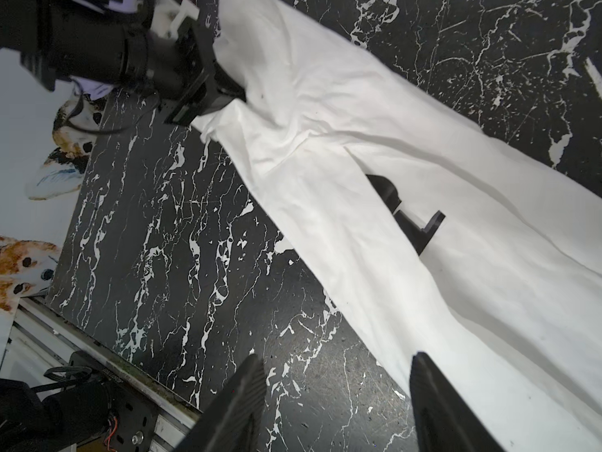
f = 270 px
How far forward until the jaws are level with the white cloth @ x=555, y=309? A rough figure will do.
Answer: 10cm
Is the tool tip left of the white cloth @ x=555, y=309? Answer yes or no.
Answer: yes
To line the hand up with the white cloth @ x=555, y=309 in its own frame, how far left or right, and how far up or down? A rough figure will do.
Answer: right by 17cm and down by 8cm
